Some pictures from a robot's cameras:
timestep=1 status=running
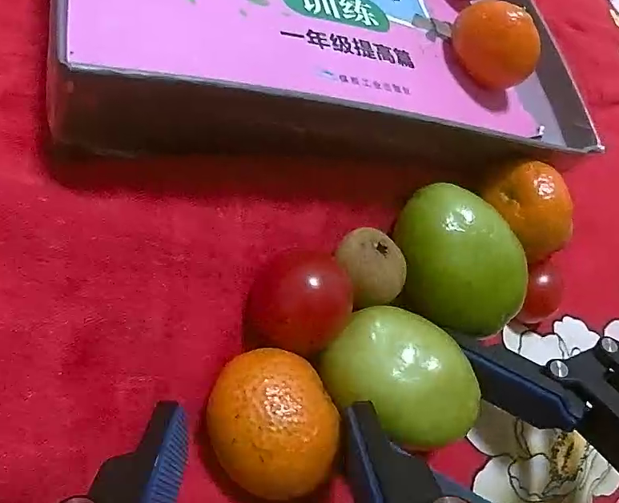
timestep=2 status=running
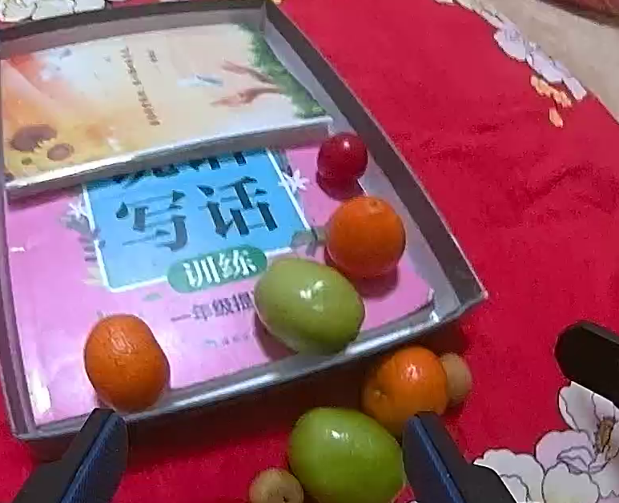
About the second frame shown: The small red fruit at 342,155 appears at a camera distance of 28 cm.
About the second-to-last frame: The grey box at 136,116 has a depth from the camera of 11 cm.
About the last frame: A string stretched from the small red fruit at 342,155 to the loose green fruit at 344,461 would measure 17 cm.
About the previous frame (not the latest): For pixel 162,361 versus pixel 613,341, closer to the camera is pixel 162,361.
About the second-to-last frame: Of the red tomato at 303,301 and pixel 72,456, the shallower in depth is pixel 72,456.
